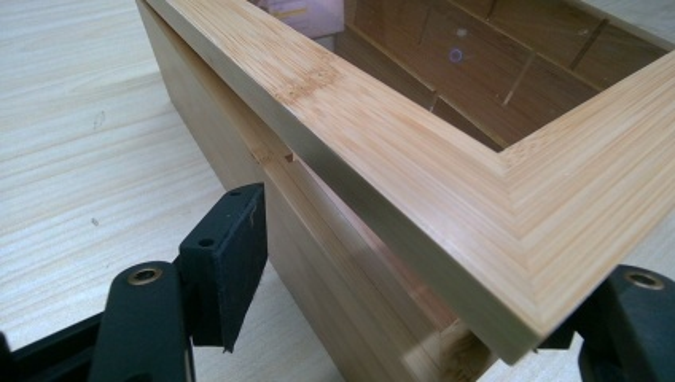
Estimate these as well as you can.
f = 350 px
Seen from the camera, which is farther off, the spot at (159, 96) or the spot at (218, 194)?
The spot at (159, 96).
Seen from the camera, which is farther off, the spot at (54, 317) or the spot at (479, 56)?
The spot at (479, 56).
Seen from the camera, which is farther off, the spot at (546, 62) or the spot at (145, 152)?
The spot at (145, 152).
Measure the straight-line distance from the spot at (479, 56) to the spot at (54, 317).
Roughly 0.248 m.
